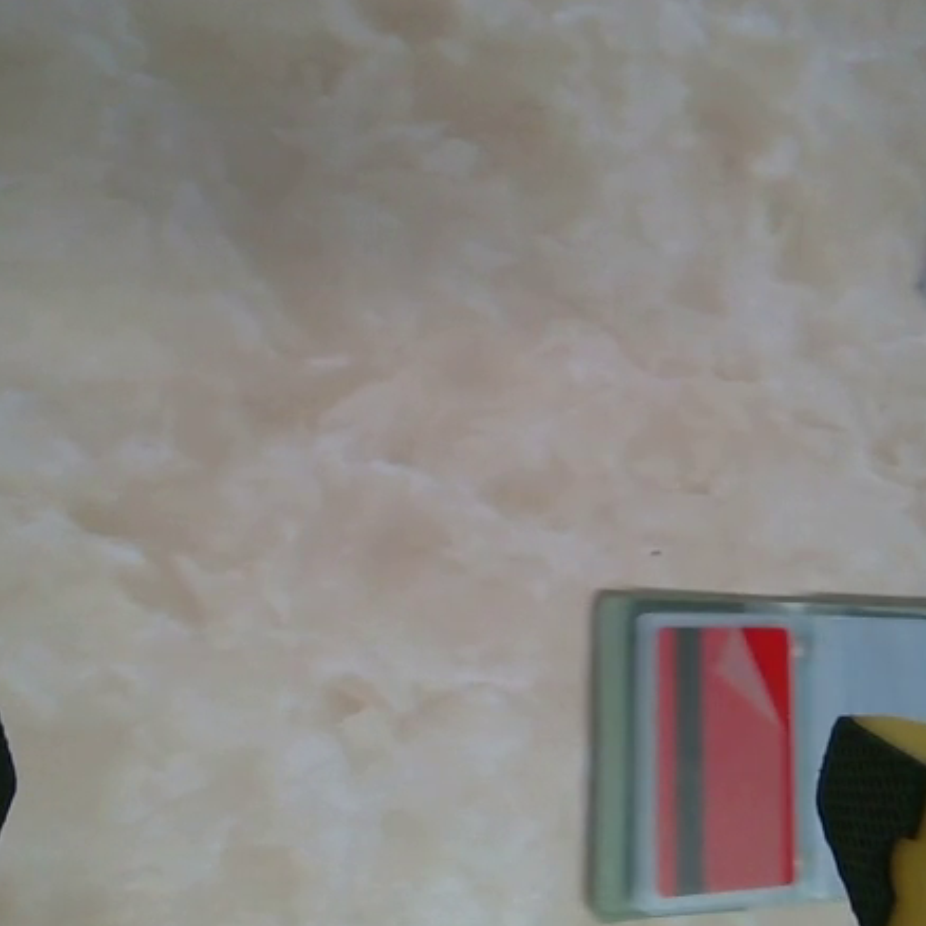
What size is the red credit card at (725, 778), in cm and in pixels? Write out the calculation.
Actual size ≈ 8.6 cm
Endpoints: (725, 628), (725, 891)
Apparent size = 891 − 628 = 263 px
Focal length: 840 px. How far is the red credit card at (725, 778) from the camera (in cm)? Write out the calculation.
Depth = focal length × actual size / apparent size = 840 × 8.6 / 263 = 27.5 cm
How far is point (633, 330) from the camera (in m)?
0.299
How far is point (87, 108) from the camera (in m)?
0.258
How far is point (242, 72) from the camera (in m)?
0.272
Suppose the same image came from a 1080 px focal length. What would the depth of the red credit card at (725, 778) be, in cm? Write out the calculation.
Depth = focal length × actual size / apparent size = 1080 × 8.6 / 263 = 35.3 cm
